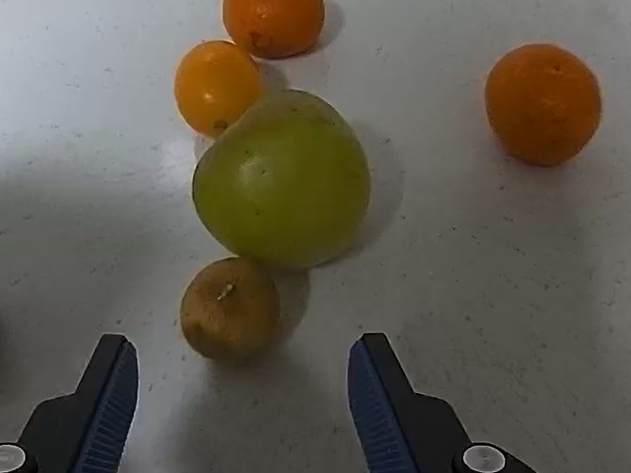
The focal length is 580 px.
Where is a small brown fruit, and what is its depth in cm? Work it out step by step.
Pixel: (230, 308)
Edges: (230, 257), (230, 365)
Span in pixels = 365 - 257 = 108 px
True span ~ 2.8 cm
Depth = focal length * true span / span in pixels = 580 * 2.8 / 108 = 15.0 cm
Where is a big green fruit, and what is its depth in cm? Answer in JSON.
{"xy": [282, 178], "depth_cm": 14.3}
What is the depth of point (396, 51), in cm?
22.9
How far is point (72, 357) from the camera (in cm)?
16.5
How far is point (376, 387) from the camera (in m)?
0.10
